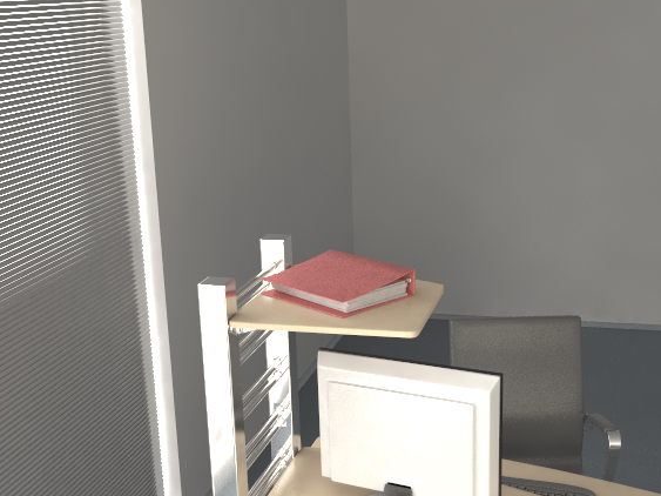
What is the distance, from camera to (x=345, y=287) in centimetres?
264

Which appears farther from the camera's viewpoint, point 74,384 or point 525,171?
point 525,171

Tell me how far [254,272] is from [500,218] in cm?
228

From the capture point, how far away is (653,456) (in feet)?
16.5

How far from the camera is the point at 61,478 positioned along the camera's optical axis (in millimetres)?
3623

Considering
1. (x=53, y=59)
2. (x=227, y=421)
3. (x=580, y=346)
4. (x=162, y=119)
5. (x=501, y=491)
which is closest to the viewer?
(x=227, y=421)

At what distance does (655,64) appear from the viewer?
6.48m

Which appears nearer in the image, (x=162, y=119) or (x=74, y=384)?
(x=74, y=384)

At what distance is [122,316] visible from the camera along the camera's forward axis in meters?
4.06

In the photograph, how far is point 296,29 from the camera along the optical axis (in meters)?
5.86

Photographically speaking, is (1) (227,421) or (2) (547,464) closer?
(1) (227,421)

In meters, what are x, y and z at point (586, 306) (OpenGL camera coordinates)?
(1.71, -0.39, -6.96)

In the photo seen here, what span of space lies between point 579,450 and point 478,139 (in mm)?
3353

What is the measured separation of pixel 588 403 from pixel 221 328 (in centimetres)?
361

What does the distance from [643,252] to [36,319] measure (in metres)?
4.49

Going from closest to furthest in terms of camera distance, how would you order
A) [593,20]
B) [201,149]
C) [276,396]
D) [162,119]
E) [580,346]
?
1. [276,396]
2. [580,346]
3. [162,119]
4. [201,149]
5. [593,20]

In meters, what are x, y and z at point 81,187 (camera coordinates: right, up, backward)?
(-0.89, 0.21, -3.71)

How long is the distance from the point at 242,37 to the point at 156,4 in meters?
0.97

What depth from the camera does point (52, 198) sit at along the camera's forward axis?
3.52 meters

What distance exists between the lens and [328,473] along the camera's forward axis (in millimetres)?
2867

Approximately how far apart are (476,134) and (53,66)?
385cm

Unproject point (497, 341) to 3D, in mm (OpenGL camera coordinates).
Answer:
(618, -347, -3849)

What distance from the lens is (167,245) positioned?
14.0 feet
